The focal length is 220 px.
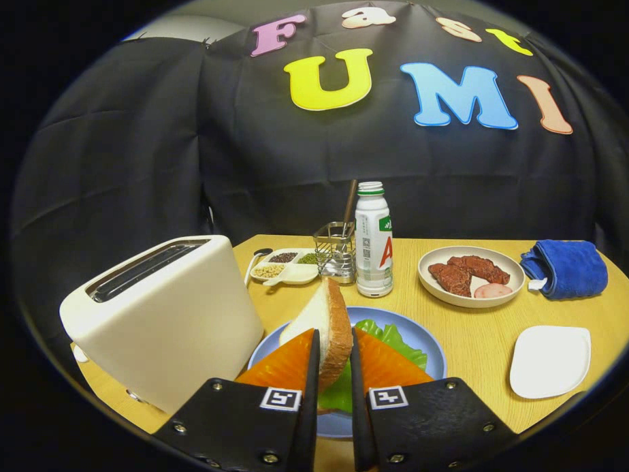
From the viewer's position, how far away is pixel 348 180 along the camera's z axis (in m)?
0.656

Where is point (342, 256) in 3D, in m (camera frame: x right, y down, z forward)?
(0.052, 0.045, 0.422)

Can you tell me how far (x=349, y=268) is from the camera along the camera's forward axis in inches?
16.63

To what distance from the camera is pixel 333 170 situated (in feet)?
2.177

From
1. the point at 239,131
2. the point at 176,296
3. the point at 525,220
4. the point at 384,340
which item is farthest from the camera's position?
the point at 239,131

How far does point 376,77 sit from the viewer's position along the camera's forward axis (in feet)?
1.678

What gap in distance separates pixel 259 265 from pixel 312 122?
20.70 inches

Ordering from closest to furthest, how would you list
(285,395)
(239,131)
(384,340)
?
1. (285,395)
2. (384,340)
3. (239,131)

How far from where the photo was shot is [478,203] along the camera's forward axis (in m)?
0.519

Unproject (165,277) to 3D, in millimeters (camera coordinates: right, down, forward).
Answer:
(-122, 37, 149)

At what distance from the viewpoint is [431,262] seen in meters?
0.416

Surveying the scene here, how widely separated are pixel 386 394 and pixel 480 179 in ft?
2.226

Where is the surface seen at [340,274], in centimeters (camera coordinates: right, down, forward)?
(5.0, 8.5, 42.6)

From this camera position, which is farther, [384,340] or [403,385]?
[384,340]

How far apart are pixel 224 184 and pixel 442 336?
0.914 m

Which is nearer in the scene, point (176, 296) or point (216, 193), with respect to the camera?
point (176, 296)

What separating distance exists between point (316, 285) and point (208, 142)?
83.4 cm

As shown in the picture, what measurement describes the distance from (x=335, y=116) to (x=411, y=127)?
0.773 feet

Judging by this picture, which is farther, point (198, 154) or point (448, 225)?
point (198, 154)

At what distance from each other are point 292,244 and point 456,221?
50.8 cm

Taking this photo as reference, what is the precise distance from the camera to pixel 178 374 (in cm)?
12.9

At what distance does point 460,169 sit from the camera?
0.513 meters

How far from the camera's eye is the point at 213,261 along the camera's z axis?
20.7cm
